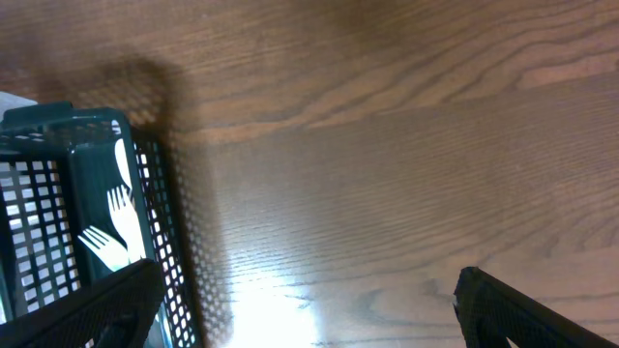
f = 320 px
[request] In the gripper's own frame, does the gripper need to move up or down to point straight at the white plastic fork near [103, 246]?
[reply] down
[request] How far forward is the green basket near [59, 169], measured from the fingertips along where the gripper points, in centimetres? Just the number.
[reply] 21.1
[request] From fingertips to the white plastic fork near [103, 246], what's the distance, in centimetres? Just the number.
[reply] 30.5
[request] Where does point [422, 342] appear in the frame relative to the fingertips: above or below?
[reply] below
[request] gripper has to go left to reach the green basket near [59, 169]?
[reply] yes
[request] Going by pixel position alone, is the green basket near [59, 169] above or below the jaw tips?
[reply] above
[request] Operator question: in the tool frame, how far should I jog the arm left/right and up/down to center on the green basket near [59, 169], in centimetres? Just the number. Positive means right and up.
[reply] -25.0, -5.6
